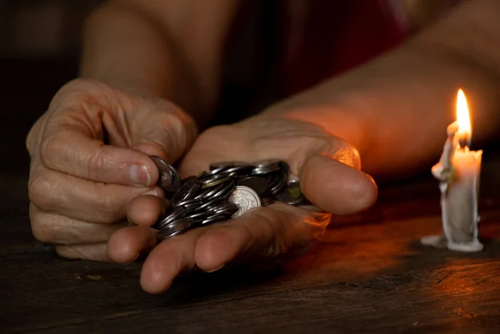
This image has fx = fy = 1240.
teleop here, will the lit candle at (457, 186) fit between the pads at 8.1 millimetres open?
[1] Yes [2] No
[2] No
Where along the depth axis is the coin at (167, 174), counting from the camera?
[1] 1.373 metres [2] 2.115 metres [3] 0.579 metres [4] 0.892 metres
[3] 0.579 metres
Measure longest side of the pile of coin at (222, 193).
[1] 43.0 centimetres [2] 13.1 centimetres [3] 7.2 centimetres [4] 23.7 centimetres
[3] 7.2 centimetres
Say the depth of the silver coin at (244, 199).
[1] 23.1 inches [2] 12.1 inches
[1] 23.1 inches
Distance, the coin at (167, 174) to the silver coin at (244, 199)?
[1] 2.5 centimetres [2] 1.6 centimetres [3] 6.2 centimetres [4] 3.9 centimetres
[4] 3.9 centimetres
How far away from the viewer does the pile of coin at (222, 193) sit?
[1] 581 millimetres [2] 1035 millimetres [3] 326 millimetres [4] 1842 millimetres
[1] 581 millimetres
